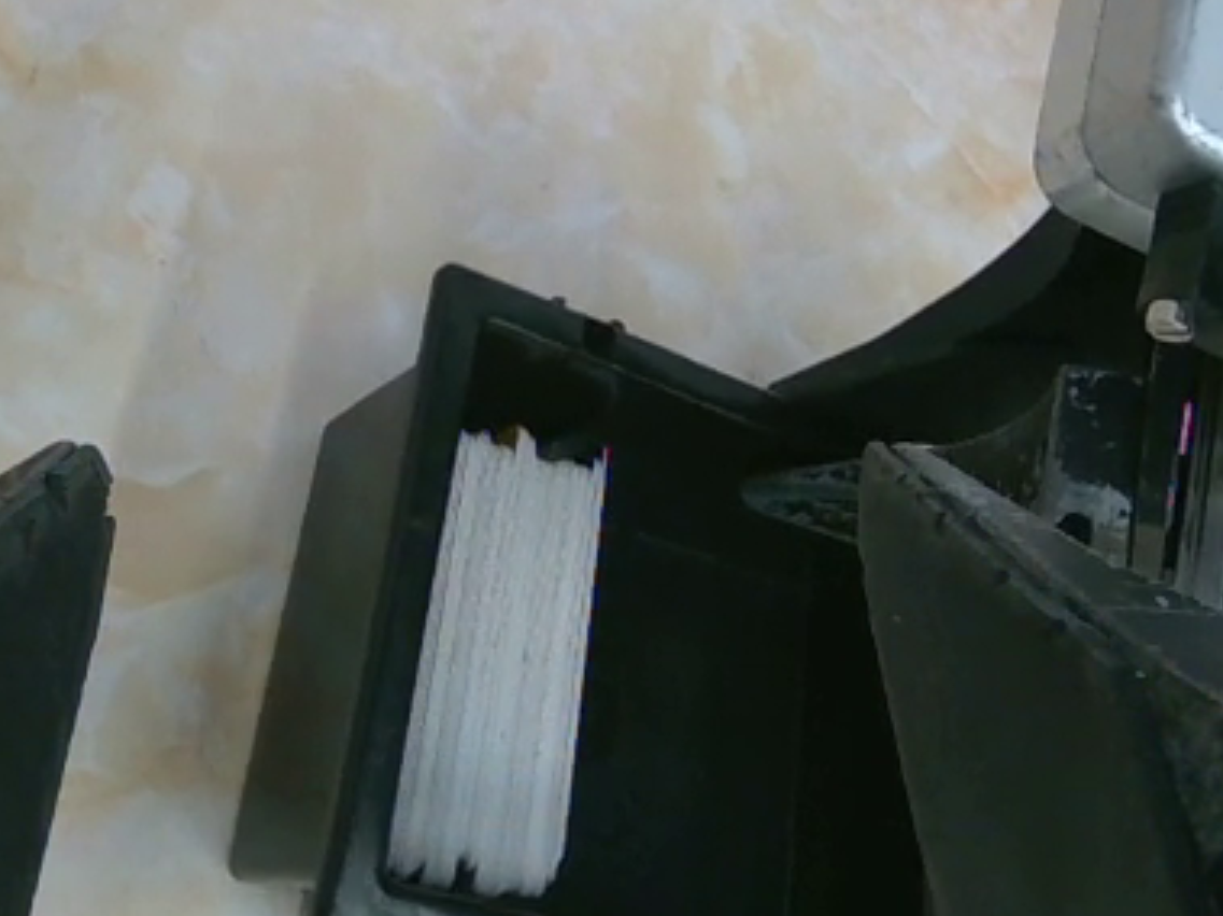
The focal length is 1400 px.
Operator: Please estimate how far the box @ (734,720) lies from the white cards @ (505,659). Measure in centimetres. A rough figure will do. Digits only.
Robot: 9
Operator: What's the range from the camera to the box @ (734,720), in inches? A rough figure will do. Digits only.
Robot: 13
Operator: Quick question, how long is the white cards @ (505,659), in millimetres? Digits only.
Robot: 80
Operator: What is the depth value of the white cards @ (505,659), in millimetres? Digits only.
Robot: 257
